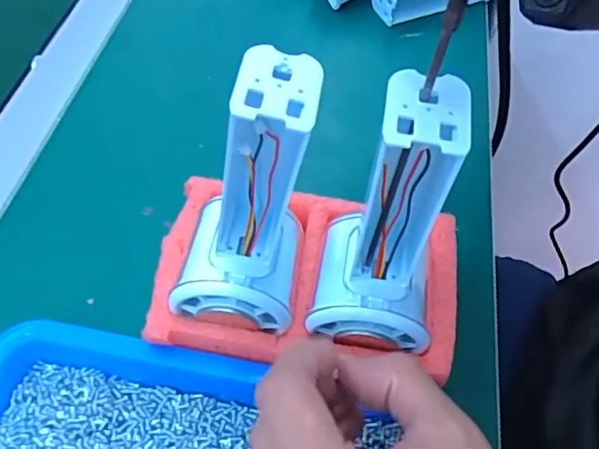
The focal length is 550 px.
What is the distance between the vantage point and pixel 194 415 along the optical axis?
263 mm

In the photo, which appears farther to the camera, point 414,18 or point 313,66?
point 414,18

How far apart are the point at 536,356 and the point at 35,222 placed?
37.2 centimetres

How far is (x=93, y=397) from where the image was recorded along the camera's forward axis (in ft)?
0.862

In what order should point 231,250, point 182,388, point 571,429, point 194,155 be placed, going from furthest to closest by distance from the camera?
point 194,155
point 571,429
point 182,388
point 231,250

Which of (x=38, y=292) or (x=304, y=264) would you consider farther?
(x=38, y=292)

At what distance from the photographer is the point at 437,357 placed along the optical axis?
0.813 ft

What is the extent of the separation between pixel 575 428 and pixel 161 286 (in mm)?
248

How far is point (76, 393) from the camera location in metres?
0.262

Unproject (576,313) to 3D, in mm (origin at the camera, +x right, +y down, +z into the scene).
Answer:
(190, 61, 377)

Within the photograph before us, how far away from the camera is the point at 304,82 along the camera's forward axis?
171mm

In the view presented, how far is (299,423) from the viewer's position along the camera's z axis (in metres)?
0.155

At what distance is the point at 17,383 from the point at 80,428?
0.039 meters

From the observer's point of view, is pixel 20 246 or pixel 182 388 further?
pixel 20 246

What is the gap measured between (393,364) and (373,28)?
1.110 ft

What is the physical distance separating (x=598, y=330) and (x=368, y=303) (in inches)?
7.88

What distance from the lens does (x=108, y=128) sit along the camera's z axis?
1.322 ft

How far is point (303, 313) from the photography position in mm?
256

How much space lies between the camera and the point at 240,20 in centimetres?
45.0

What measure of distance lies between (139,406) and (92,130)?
0.715ft

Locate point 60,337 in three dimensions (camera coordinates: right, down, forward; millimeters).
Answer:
(-115, 54, 263)

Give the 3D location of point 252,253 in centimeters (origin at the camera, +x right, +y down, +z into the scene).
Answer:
(-2.1, 1.3, 24.2)

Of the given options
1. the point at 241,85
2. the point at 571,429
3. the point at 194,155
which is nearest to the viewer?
the point at 241,85
